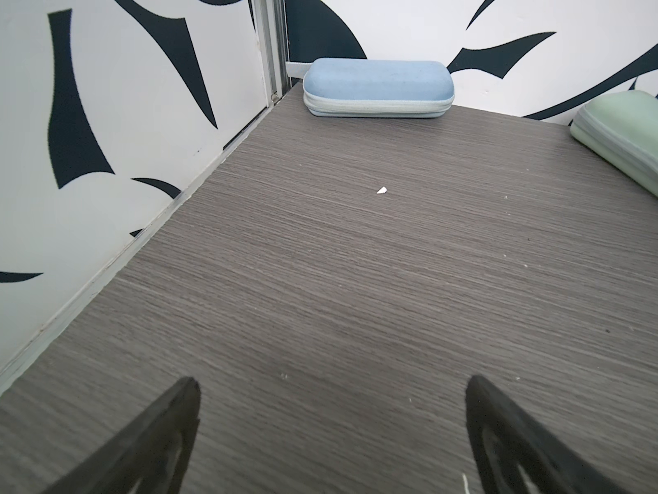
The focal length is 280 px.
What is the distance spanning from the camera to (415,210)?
23.6 centimetres

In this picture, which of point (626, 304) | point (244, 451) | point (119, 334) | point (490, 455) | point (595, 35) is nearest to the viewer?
point (490, 455)

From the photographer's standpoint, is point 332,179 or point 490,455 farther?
point 332,179

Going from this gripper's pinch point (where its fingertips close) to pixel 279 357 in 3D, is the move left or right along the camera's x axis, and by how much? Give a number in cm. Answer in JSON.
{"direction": "left", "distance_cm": 2.5}

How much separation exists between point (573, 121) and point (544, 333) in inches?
11.37

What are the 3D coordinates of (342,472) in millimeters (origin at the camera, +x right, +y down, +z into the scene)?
(6, 95, 126)

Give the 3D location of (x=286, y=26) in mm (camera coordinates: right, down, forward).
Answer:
(-62, -297, 390)

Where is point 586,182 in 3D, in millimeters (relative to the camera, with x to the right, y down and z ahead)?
(246, -58, 271)

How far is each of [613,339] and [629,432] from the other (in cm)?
5.1

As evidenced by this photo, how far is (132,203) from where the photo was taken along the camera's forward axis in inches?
10.22

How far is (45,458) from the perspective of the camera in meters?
0.126

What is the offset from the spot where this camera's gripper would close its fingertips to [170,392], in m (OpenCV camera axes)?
(-0.045, -0.008, -0.013)

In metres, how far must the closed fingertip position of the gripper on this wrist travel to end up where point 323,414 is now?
0.053

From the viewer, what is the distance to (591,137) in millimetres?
309

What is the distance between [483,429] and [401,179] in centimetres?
20.8

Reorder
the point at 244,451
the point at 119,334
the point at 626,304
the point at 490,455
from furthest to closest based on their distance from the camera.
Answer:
the point at 626,304
the point at 119,334
the point at 244,451
the point at 490,455

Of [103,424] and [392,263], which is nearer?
[103,424]

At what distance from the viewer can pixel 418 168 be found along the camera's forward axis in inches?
10.81

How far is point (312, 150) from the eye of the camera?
11.41 inches

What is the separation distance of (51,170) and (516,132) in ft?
1.475

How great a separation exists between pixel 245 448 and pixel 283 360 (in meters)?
0.041

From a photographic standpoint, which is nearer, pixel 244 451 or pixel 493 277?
pixel 244 451

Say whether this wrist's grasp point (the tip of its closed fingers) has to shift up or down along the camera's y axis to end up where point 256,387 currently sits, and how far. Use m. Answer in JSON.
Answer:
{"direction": "down", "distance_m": 0.021}

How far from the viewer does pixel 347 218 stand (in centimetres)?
22.7

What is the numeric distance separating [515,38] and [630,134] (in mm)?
161

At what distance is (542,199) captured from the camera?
25.2 centimetres

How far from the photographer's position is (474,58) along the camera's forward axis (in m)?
0.359
